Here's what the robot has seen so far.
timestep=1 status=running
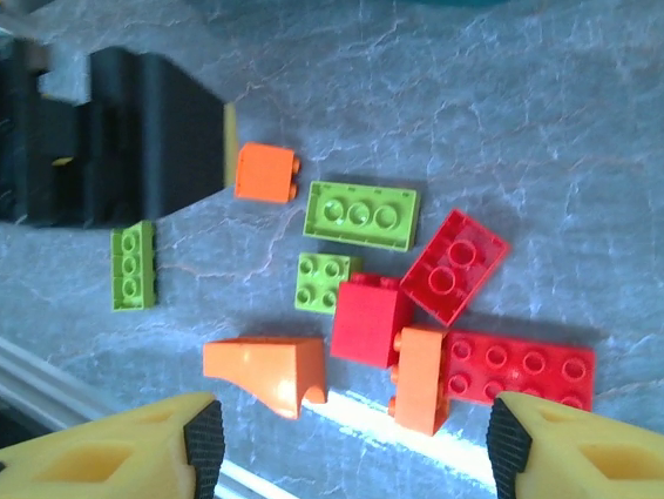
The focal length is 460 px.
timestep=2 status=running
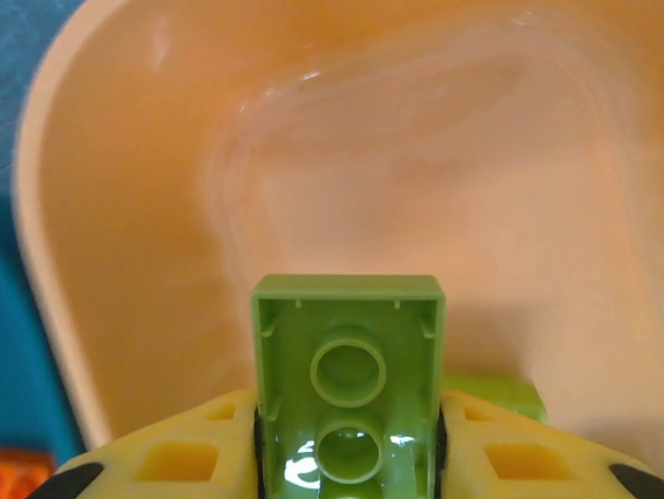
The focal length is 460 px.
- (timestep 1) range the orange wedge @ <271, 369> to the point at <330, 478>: 7.5 cm.
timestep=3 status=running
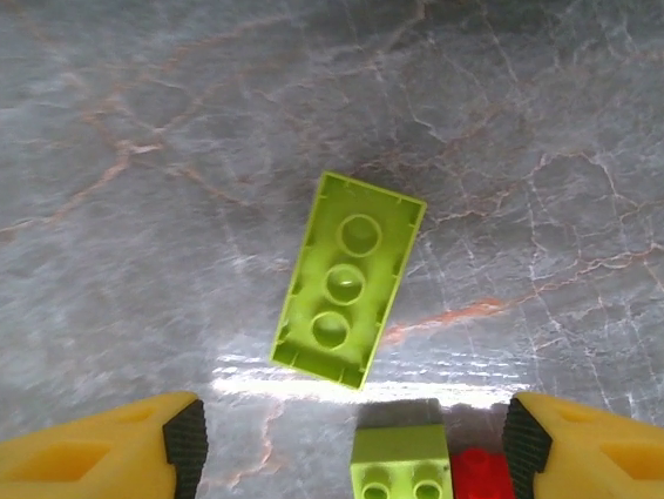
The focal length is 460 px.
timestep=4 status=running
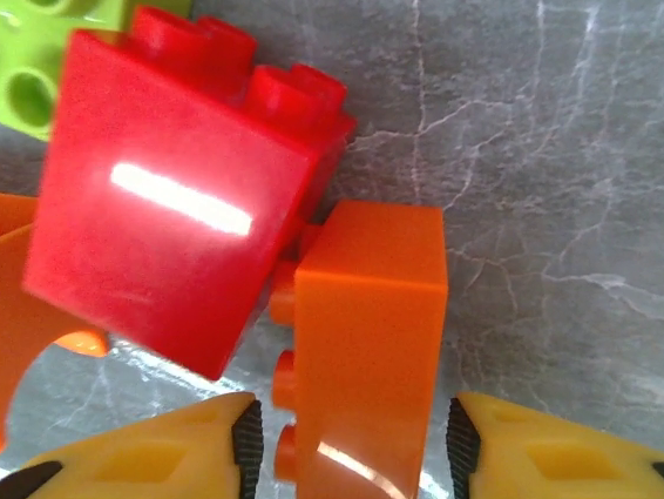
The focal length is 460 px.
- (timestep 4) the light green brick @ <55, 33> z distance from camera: 6.3 cm.
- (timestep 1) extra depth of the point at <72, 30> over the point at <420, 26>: 14.8 cm.
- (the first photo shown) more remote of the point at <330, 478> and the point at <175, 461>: The point at <330, 478>.
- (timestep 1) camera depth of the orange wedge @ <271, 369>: 24.9 cm.
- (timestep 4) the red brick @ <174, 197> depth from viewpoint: 5.7 cm.
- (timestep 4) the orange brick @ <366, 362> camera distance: 6.1 cm.
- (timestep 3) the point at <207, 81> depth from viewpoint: 14.7 cm.
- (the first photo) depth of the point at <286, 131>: 29.1 cm.
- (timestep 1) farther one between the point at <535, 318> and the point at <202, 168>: The point at <535, 318>.
